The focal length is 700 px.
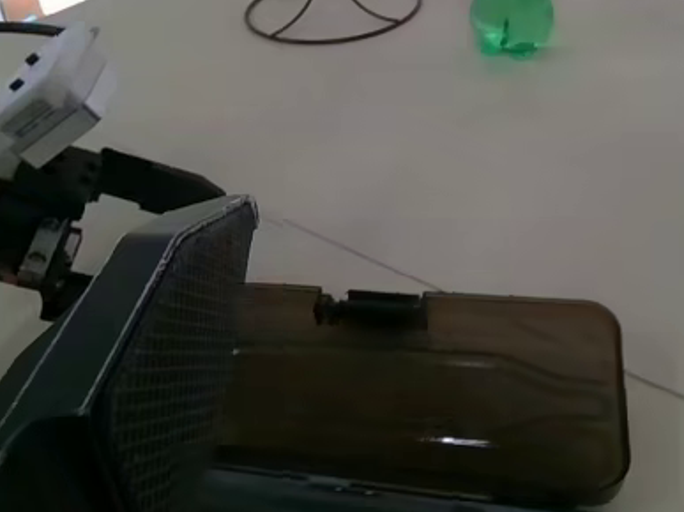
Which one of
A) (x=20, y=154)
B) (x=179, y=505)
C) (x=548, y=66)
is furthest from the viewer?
(x=548, y=66)

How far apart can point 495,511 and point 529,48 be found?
0.388 meters

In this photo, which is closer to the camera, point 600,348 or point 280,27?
point 600,348

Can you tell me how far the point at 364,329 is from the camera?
31.0cm

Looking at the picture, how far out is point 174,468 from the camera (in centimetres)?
7.6

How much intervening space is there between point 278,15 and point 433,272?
396 millimetres

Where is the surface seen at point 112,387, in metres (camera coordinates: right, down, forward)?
(-0.020, 0.011, 0.063)

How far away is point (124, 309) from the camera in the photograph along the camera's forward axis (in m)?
0.069

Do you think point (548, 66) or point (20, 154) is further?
point (548, 66)

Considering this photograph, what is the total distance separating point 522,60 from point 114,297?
0.509 m

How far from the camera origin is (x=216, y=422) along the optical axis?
9.0 centimetres

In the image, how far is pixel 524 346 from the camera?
0.947 feet

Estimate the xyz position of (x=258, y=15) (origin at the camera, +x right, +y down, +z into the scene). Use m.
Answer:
(-0.079, -0.232, 0.656)

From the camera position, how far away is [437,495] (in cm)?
25.7

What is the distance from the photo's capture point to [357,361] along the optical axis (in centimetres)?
29.8

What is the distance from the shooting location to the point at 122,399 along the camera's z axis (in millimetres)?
65

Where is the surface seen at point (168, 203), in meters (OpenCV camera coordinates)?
(-0.083, -0.026, 0.344)

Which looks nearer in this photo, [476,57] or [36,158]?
[36,158]

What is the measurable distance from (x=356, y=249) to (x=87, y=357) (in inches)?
12.30

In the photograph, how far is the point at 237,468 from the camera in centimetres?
27.8

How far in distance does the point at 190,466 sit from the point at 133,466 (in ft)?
0.047

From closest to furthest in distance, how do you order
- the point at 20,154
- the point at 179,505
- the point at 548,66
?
the point at 179,505 → the point at 20,154 → the point at 548,66
